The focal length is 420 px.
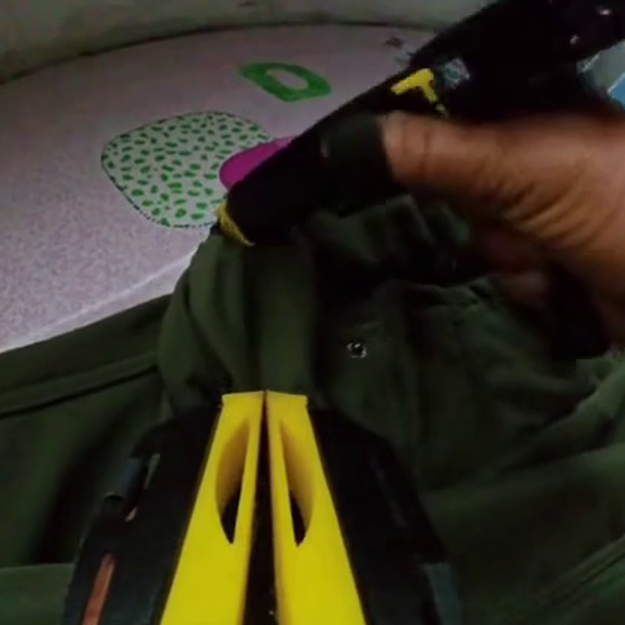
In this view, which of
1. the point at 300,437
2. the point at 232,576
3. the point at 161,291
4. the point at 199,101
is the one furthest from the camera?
the point at 199,101

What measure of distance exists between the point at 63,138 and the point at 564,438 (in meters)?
0.407

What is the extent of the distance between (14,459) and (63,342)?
6.2cm

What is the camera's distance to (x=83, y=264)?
228 mm

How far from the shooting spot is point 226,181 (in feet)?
0.984

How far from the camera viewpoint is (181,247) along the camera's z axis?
25.4cm

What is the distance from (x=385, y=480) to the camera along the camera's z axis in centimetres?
8.9

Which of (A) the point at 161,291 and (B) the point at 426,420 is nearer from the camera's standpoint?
(B) the point at 426,420

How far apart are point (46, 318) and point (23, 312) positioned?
1.6 centimetres

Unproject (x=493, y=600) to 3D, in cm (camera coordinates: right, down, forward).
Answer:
(8.1, 11.3, 13.9)

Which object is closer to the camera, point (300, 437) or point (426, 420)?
point (300, 437)

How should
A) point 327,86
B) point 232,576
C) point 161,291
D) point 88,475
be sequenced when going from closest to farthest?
1. point 232,576
2. point 88,475
3. point 161,291
4. point 327,86

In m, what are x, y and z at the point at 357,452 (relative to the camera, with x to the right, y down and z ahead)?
(0.011, 0.033, 0.097)

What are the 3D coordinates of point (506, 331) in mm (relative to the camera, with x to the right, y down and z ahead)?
(103, 6, 211)

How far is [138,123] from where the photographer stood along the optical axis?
12.83 inches

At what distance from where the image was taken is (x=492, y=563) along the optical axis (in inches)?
5.73

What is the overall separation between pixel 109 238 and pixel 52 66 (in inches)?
12.00

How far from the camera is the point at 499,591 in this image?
0.141m

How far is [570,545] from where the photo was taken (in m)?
0.160

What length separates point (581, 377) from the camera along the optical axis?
215mm

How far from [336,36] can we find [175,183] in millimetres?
461

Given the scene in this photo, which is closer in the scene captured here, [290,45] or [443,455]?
[443,455]

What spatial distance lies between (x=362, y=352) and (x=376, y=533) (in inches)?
5.38
